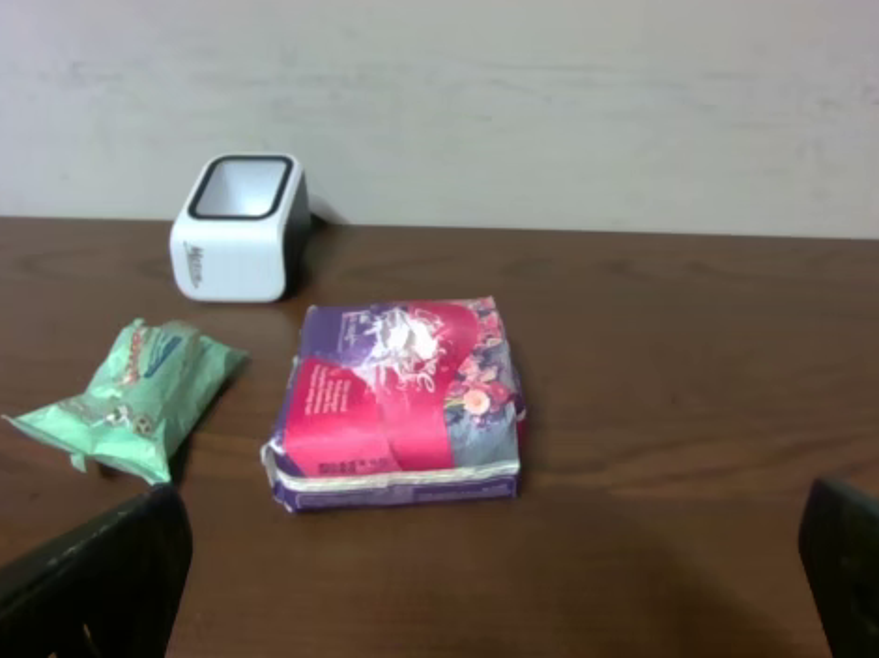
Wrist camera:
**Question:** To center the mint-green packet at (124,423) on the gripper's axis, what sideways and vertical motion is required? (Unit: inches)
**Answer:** left: 7.4 in / down: 4.2 in

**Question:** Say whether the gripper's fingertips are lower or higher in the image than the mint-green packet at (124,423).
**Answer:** lower

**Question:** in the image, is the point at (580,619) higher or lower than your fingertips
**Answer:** lower

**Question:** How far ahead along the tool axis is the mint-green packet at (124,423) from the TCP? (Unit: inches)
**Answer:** about 7.3 in

